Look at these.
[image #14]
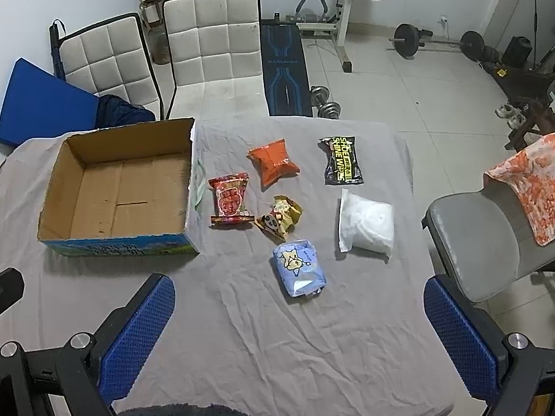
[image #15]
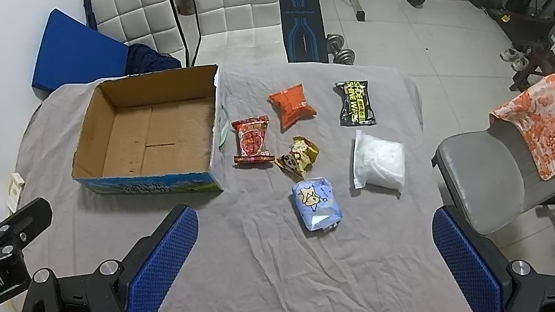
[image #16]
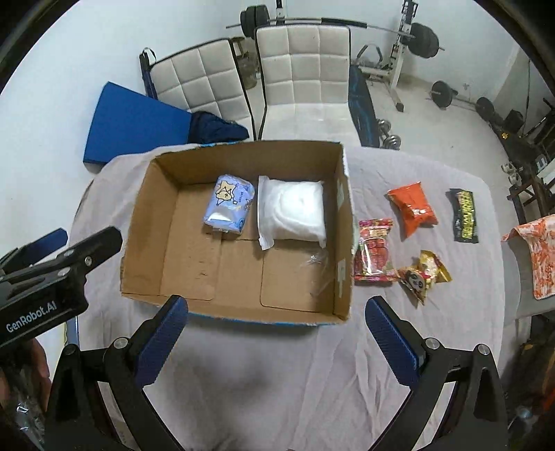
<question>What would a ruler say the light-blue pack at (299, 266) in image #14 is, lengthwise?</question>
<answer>approximately 10.2 cm</answer>
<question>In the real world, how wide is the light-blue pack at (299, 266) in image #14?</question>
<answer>approximately 7.2 cm</answer>
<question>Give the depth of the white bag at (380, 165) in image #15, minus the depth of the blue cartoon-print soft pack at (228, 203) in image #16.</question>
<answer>18.9 cm</answer>
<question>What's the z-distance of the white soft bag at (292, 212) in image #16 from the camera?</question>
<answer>approximately 31.1 cm</answer>
